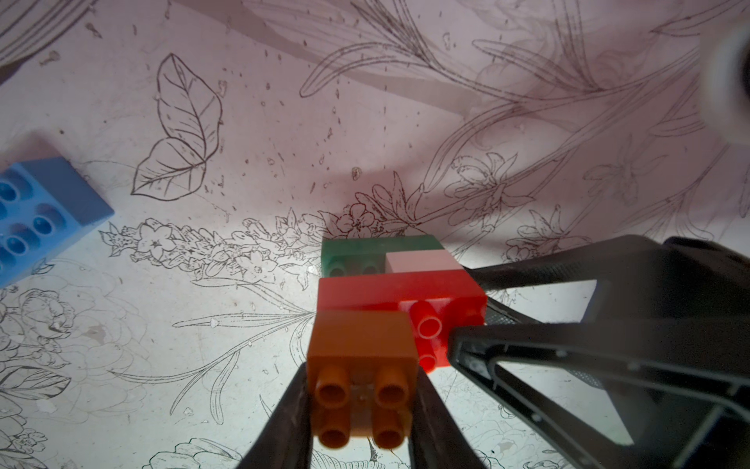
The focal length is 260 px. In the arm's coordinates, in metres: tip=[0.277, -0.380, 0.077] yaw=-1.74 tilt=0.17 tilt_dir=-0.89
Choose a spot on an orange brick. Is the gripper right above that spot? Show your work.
Orange brick: at (361, 341)
Where the gripper would land: (363, 379)
Offset right in the image ≈ -0.002 m
Offset up in the image ≈ 0.024 m
Image right, in the arm's axes = (cos(yaw), sin(yaw)) = (cos(-1.74), sin(-1.74)) = (-0.168, -0.986)
Image up, in the arm's axes = (-sin(yaw), cos(yaw)) = (0.986, -0.168)
Move = offset right × image right + offset up × image up = -0.002 × (-0.168, -0.986) + 0.024 × (0.986, -0.168) = (0.024, -0.002) m
New position = tip + move = (0.277, -0.380) + (0.024, -0.002) = (0.301, -0.382) m
Length of the move = √(0.024² + (-0.002)²) = 0.024 m
Lined up (within 0.02 m)? 0.024 ≥ 0.02, so no
